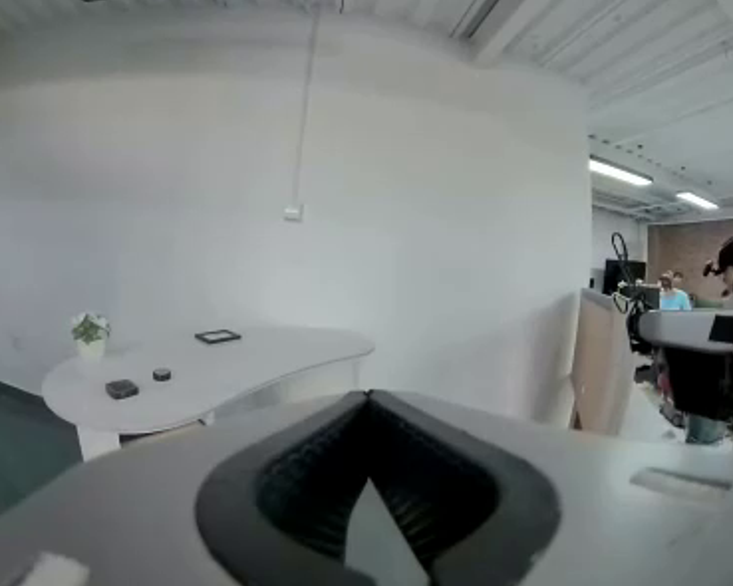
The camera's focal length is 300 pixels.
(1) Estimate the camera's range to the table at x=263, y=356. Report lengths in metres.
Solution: 1.06 m
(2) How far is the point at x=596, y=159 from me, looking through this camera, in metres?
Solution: 2.21 m
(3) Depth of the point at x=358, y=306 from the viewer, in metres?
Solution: 1.57 m
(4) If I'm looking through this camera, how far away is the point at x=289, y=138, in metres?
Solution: 1.41 m
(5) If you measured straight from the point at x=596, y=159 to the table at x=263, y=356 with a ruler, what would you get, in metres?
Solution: 3.13 m
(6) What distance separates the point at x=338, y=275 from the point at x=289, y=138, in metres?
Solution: 0.77 m
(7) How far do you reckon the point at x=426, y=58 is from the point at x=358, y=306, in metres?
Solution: 1.56 m
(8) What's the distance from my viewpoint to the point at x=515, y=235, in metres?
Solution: 1.69 m
